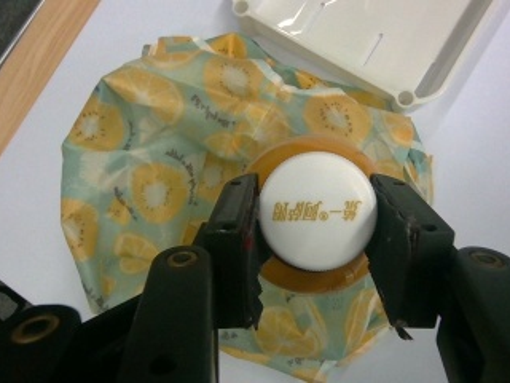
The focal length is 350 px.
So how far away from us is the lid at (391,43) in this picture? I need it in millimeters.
Roughly 320 mm.
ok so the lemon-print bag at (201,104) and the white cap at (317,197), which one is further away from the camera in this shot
The lemon-print bag.
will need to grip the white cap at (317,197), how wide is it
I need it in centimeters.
Roughly 3.2 cm.
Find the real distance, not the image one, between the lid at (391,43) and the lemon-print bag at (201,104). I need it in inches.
Roughly 7.6 in.
